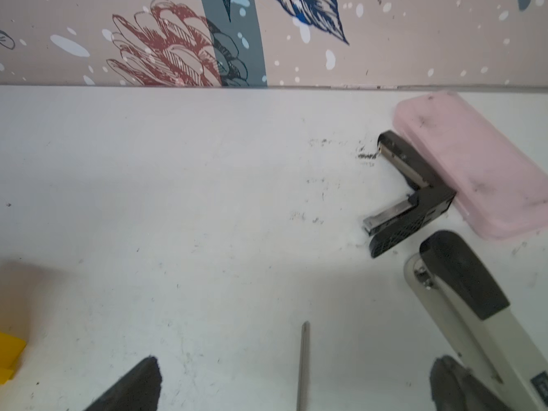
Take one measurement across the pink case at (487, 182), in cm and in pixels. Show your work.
Physical size ≈ 20.1 cm
Edges: (400, 102), (539, 229)
Size in pixels = √((539 - 400)² + (229 - 102)²) = 188 px
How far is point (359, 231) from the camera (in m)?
0.291
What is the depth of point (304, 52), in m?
0.456
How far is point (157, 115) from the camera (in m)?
0.442
